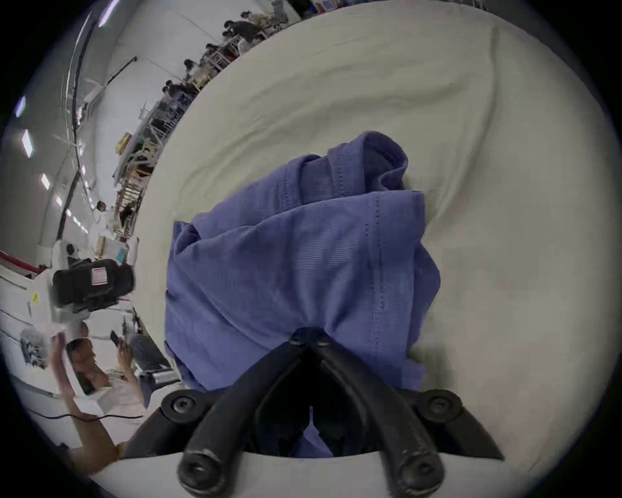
Which sits in front relative to the camera, the spot at pixel (292, 121) or the spot at pixel (173, 168)?
=> the spot at pixel (292, 121)
What's the range from the camera to the spot at pixel (236, 154)?
=> 21.4cm
Please verify whether the lens is less than 70cm from the spot at pixel (169, 182).
=> yes
